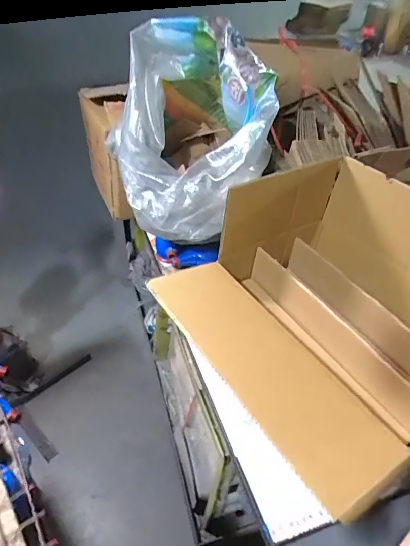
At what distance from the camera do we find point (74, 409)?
52.40 inches

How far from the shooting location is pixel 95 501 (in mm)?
1153

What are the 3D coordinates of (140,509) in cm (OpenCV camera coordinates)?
(-18.5, 68.3, 115.4)

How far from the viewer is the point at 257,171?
0.85 metres

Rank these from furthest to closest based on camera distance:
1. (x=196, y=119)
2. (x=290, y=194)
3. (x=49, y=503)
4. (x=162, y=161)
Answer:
(x=49, y=503) → (x=196, y=119) → (x=162, y=161) → (x=290, y=194)

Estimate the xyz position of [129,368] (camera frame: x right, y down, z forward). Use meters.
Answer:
(-0.266, 0.337, 1.416)

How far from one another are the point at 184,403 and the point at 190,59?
0.87m

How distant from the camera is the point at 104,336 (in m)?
1.49

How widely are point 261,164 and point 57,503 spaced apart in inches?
42.08

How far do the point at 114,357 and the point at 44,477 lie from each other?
1.402 feet

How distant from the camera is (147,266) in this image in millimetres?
1533

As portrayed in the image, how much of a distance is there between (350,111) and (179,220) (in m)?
0.42

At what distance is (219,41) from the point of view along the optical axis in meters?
0.80

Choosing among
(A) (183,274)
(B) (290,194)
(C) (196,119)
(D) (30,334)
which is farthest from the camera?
(D) (30,334)

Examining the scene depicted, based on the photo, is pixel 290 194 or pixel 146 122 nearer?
pixel 290 194

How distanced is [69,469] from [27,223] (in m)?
1.02

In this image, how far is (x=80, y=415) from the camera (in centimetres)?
132.0

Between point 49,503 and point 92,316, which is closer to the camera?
point 49,503

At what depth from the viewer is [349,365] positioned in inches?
25.20

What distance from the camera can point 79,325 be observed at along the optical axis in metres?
1.51

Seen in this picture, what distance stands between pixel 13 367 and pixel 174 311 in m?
1.04

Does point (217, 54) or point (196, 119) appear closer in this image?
point (217, 54)

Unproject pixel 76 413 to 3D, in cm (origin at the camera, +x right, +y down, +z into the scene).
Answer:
(-42.4, 46.5, 132.1)
